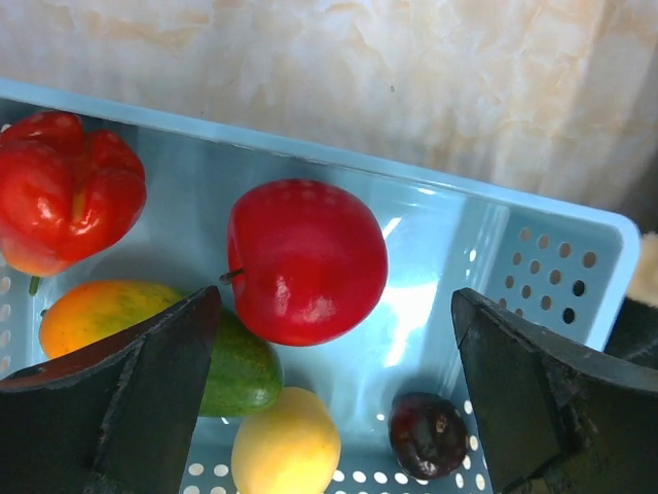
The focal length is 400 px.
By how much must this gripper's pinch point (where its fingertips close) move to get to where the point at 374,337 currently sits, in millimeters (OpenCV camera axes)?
(25, 38, 108)

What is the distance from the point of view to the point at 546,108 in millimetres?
236

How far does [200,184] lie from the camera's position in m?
0.217

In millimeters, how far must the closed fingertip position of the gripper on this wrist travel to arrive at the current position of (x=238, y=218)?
59

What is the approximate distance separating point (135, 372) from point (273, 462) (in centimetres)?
14.5

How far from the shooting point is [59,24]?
7.44 inches

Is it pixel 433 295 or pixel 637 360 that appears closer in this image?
pixel 637 360

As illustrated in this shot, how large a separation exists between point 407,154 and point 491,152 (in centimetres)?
5.3

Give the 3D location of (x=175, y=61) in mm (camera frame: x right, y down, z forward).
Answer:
(-80, -93, 200)

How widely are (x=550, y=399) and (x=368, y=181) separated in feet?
0.542

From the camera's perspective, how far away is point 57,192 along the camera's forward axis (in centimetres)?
15.2

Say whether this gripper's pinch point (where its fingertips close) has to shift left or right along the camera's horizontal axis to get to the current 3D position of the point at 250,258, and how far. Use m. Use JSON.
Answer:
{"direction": "left", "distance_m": 0.035}

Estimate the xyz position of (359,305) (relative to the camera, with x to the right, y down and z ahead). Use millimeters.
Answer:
(11, 25, 177)

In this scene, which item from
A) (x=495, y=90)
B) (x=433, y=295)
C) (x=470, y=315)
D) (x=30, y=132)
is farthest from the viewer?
(x=433, y=295)

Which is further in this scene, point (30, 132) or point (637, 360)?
point (637, 360)

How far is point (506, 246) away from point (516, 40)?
0.117 meters

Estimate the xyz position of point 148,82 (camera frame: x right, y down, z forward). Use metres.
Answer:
(-0.094, -0.083, 0.200)

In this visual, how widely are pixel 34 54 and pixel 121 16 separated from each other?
0.148 ft

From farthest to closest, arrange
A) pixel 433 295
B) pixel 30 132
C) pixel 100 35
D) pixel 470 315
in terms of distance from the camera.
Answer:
pixel 433 295 → pixel 100 35 → pixel 30 132 → pixel 470 315

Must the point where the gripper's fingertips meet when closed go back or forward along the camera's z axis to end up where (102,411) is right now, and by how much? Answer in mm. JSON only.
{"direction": "back", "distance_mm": 73}

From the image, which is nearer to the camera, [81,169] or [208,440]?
[81,169]

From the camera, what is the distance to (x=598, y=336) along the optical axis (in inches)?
7.20

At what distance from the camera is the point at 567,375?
2.98 inches

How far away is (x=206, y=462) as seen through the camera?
248mm

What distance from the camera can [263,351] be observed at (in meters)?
0.200

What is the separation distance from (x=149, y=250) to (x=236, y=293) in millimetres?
76

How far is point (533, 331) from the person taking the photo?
0.329 ft
